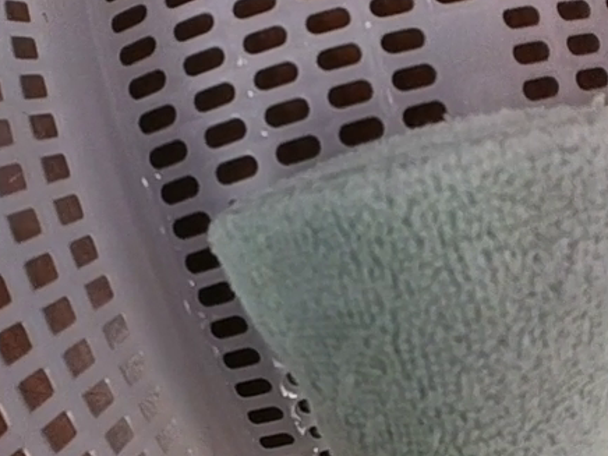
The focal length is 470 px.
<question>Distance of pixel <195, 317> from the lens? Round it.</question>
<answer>I'd say 12 cm.</answer>
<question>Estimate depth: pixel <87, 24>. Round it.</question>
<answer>Roughly 11 cm from the viewpoint.</answer>
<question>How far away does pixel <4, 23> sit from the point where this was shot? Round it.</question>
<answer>About 9 cm.</answer>
